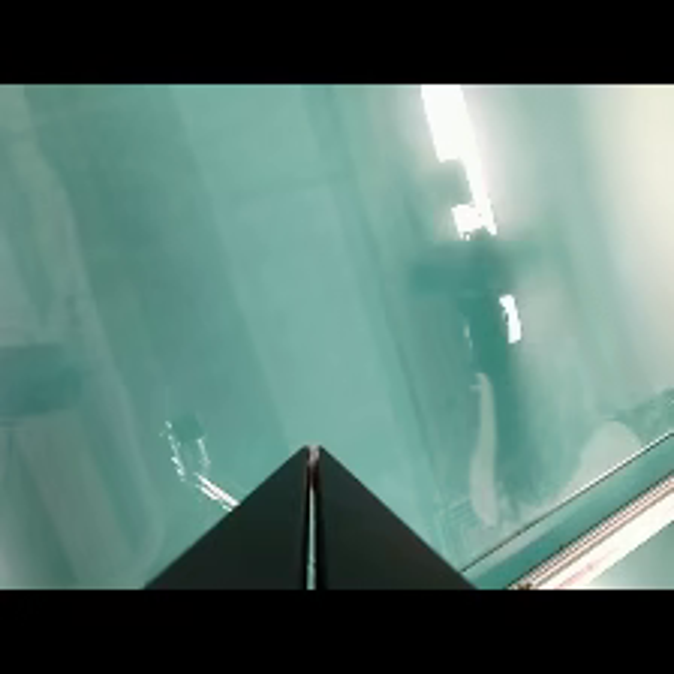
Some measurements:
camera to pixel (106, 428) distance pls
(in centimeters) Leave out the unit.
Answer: 35.6
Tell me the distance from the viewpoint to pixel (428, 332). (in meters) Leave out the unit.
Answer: 0.437
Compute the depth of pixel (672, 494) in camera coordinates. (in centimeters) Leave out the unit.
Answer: 54.3
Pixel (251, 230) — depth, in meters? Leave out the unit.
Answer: 0.382
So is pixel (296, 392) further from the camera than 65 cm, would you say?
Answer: no
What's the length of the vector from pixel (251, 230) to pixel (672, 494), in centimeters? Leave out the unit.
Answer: 38.3
